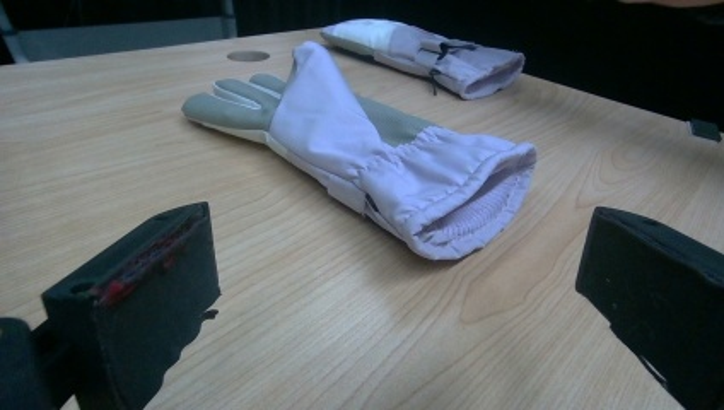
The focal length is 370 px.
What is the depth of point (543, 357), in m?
0.143
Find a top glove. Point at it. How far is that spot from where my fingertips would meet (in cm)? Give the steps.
Where the fingertips would meet: at (395, 226), depth: about 11.2 cm
Top glove: at (473, 69), depth: about 36.0 cm
Forward = object depth - fingertip depth = 36.0 - 11.2 = 24.8 cm
Right of the fingertips: about 10.0 cm
Down from the fingertips: about -13.9 cm
Distance = sqrt(forward^2 + right^2 + down^2) = sqrt(24.8^2 + 10.0^2 + (-13.9)^2) = 30.1 cm
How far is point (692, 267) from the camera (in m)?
0.062
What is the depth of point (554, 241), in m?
0.202
